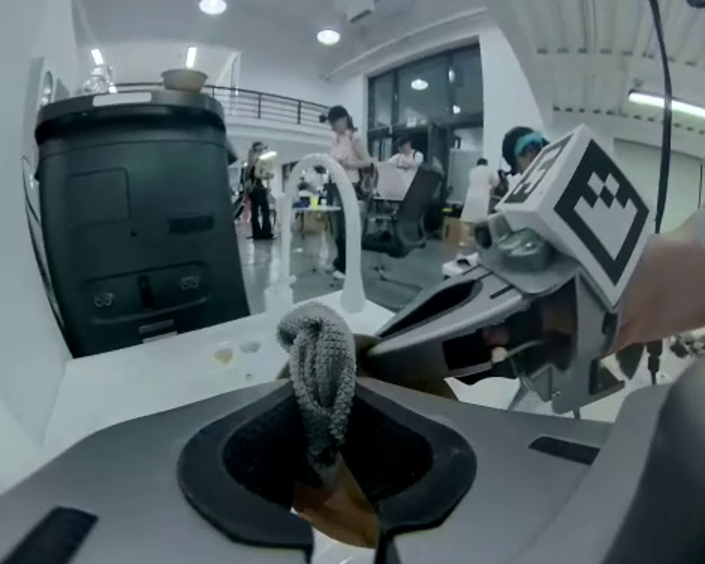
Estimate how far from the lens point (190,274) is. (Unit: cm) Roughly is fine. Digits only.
50
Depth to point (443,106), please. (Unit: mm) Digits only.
3916
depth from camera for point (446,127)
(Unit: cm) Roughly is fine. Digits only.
410
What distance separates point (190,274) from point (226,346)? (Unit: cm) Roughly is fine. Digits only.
25
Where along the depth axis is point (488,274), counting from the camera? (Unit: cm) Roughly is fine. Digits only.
15
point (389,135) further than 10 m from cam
No
